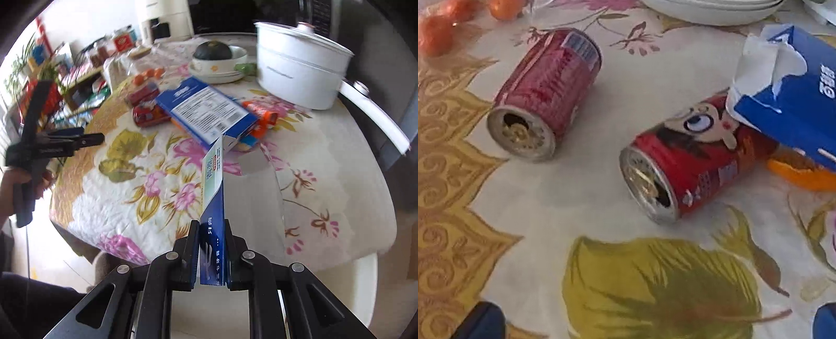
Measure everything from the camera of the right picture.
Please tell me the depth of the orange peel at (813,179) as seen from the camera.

Roughly 21.7 centimetres

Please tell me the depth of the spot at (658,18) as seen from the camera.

Roughly 34.5 centimetres

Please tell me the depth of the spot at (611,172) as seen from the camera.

Roughly 23.3 centimetres

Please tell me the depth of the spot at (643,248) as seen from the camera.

Roughly 20.1 centimetres

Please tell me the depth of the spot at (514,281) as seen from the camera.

Roughly 19.0 centimetres

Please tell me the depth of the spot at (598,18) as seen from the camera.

Roughly 34.6 centimetres

